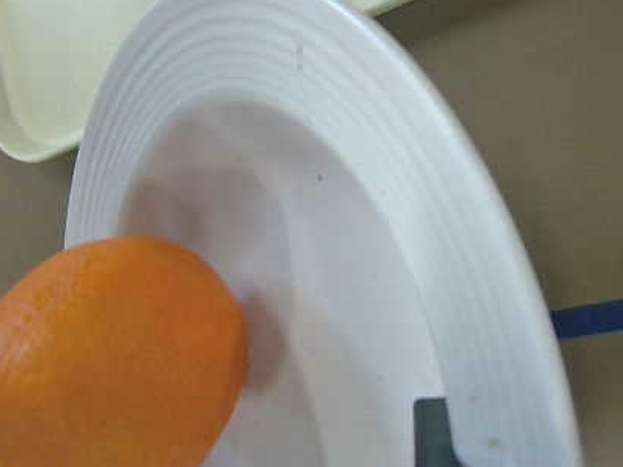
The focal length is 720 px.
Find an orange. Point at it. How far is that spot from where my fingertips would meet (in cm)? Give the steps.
Where the fingertips would meet: at (457, 444), depth ≈ 16.0 cm
Orange: at (99, 380), depth ≈ 19.4 cm
Forward = object depth − fingertip depth = 19.4 − 16.0 = 3.4 cm
Right of the fingertips ≈ -9.5 cm
Down from the fingertips ≈ -0.5 cm
Total distance = √(forward² + right² + down²) = √(3.4² + (-9.5)² + (-0.5)²) = 10.1 cm
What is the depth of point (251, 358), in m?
0.224
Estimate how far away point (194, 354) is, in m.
0.209
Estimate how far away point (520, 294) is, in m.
0.126
